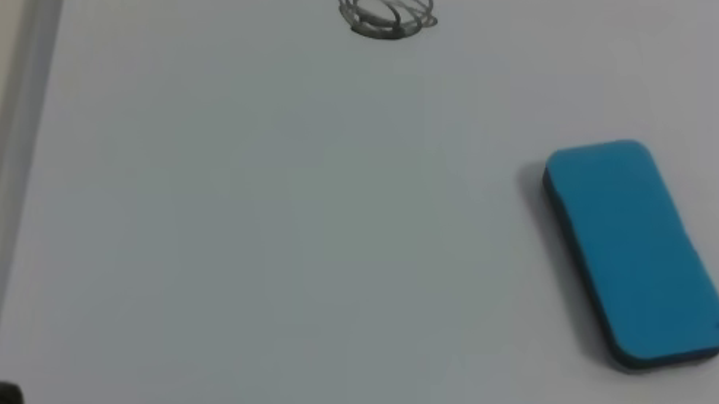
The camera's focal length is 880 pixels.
1. Which way should the camera pan to push the eraser out of the frame as quickly as possible: left or right?
left
2. After swapping the eraser with the notes, is the eraser on the right or left side of the notes, as seen by the camera?
left
3. Ranking the objects by how close they appear to the image's bottom edge, closest first, does the eraser rank above the notes?
yes
4. In pixel coordinates where y counts downward from the top row, which of the eraser or the notes has the larger y value?
the eraser
